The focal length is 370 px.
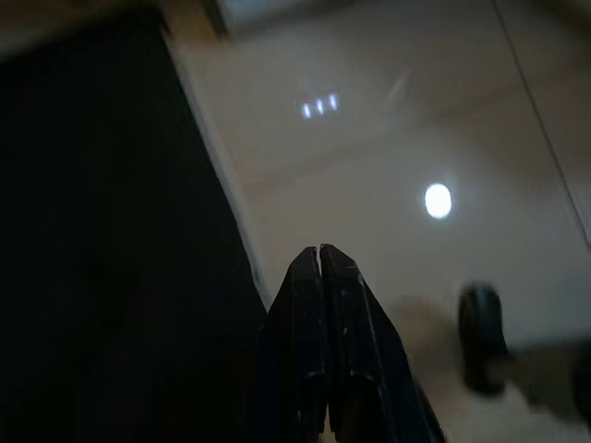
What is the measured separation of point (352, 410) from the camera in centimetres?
6.7

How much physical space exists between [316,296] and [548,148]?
2.877ft

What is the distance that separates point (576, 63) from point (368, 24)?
0.47 metres

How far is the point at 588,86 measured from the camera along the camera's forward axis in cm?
81.0

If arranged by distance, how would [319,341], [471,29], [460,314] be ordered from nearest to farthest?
[319,341] → [460,314] → [471,29]

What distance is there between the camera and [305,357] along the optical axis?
68 millimetres

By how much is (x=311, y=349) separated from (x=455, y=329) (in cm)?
67.3

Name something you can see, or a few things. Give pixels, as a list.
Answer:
- dark mat [102, 231]
- tiled floor [388, 139]

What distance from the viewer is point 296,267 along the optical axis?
9.1 cm

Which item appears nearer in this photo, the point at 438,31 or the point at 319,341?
the point at 319,341

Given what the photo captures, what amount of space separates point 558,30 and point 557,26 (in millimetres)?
11

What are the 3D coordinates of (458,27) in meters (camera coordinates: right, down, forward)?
(0.378, -0.453, 0.847)

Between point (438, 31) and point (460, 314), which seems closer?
point (460, 314)

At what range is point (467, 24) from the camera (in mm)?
847

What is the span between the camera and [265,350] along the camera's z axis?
7.2 centimetres

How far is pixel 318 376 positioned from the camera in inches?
2.58

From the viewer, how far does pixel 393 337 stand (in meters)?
0.07

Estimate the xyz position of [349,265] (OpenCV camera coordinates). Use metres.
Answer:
(0.013, 0.010, 0.090)
